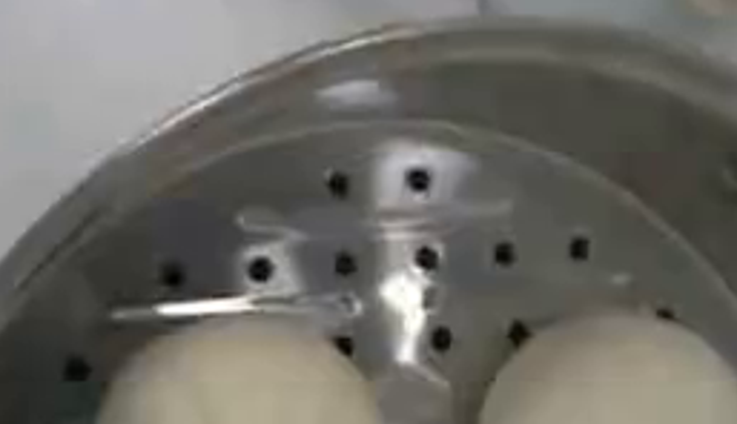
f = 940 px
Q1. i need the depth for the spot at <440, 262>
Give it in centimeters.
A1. 27.5 cm from the camera.

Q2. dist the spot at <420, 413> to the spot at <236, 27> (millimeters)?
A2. About 221 mm.

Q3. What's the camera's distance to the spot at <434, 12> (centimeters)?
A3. Maybe 45.7 cm.

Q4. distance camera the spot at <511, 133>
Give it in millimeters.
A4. 279 mm.

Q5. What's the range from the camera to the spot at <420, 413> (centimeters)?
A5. The spot at <420, 413> sits about 26.6 cm away.

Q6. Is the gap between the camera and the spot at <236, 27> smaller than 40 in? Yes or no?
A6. Yes

